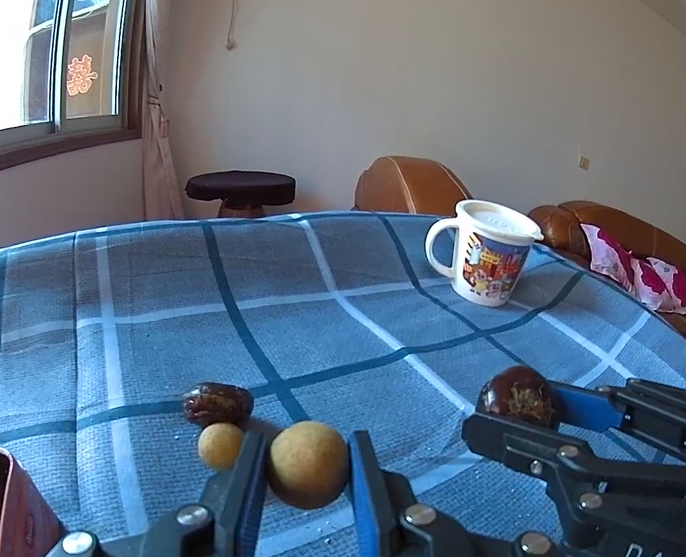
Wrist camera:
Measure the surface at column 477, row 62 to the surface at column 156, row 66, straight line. Approximately 194.8 cm
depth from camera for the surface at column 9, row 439 Approximately 14.5 cm
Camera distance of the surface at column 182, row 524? Approximately 6.3 cm
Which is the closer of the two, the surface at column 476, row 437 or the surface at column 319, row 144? The surface at column 476, row 437
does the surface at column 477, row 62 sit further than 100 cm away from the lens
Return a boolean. True
